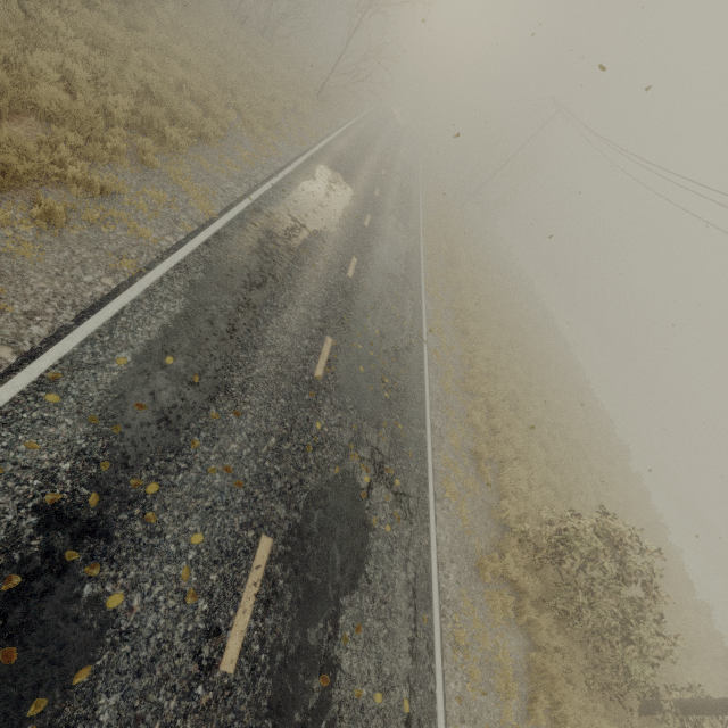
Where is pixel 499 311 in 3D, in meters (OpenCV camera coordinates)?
(8.86, -3.45, 23.72)

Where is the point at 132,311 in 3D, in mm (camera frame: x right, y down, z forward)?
(-3781, -864, 5945)

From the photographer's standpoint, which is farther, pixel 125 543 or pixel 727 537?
pixel 727 537

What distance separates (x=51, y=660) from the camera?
3287 millimetres

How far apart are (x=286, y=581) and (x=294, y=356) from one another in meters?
4.21

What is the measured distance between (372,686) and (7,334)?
22.2ft

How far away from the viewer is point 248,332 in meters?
7.30

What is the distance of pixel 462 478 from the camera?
9.93 m

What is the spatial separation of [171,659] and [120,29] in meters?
16.0

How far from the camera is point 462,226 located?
32.2 m

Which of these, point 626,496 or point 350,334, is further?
point 626,496

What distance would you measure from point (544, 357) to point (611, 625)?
57.3 feet

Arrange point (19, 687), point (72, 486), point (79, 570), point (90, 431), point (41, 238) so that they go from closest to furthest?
point (19, 687) → point (79, 570) → point (72, 486) → point (90, 431) → point (41, 238)

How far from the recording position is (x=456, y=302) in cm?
1817

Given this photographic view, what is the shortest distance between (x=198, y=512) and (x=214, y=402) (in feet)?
5.74

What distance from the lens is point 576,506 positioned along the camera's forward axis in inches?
529

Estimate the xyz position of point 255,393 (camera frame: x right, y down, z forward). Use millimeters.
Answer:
(-1948, 520, 6527)

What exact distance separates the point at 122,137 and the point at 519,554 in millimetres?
13824

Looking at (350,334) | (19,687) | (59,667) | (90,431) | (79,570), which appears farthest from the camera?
(350,334)

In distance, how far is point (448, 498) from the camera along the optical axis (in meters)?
9.02

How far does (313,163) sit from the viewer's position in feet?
52.5

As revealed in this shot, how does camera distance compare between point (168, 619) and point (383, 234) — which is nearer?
point (168, 619)
